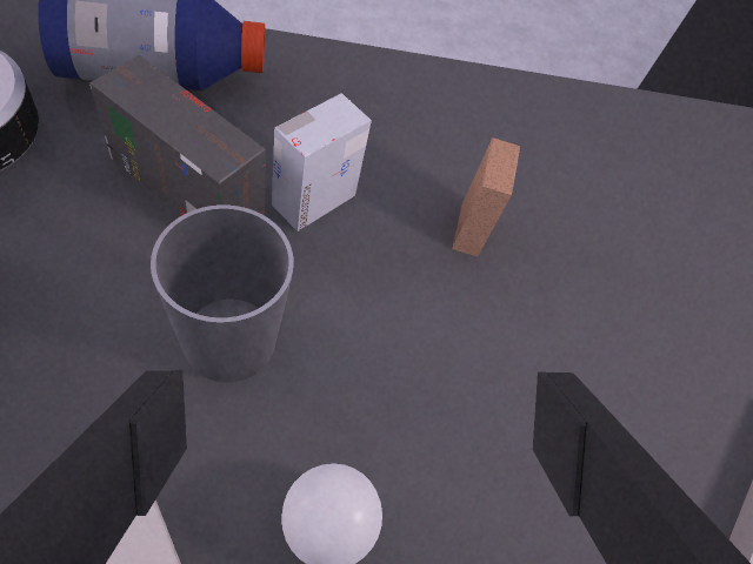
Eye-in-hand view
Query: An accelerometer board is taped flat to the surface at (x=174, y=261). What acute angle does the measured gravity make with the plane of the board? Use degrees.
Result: 4 deg.
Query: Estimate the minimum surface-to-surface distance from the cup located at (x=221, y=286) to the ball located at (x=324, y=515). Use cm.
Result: 5.8 centimeters.
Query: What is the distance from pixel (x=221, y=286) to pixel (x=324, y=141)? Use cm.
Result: 9.0 centimeters.
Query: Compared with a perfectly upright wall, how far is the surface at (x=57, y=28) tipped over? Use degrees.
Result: 37 deg.
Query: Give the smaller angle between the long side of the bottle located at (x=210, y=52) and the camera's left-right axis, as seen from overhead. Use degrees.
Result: 3 deg.
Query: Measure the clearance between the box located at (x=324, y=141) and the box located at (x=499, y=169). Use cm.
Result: 6.5 centimeters.
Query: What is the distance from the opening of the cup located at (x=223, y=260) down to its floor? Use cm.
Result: 7.2 centimeters.
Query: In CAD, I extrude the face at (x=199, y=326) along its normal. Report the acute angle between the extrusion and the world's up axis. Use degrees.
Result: 87 deg.
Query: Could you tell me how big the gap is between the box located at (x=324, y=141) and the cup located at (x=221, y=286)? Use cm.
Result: 5.0 centimeters.
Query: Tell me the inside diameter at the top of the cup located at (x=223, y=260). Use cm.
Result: 5.4 centimeters.
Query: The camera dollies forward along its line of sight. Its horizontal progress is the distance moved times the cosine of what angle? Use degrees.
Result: 58 deg.
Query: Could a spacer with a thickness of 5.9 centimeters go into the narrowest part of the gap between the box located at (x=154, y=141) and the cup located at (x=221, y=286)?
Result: Nope.
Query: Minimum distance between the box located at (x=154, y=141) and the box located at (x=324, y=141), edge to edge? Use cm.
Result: 0.9 centimeters.
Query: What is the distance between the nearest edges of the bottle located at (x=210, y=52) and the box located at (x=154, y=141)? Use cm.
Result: 2.1 centimeters.
